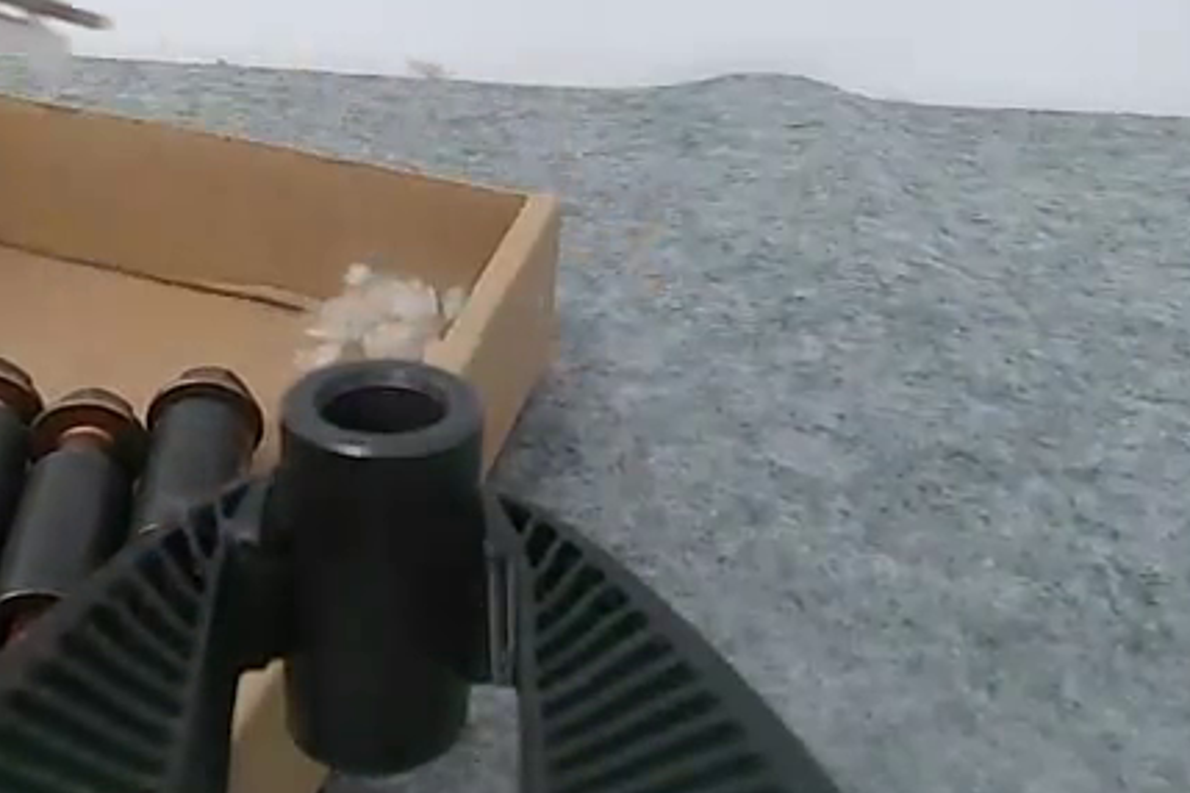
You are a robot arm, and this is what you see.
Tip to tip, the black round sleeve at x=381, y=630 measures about 3.8 cm.
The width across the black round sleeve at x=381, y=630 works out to 1.9 cm.
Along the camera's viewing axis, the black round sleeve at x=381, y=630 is 11.0 cm out.
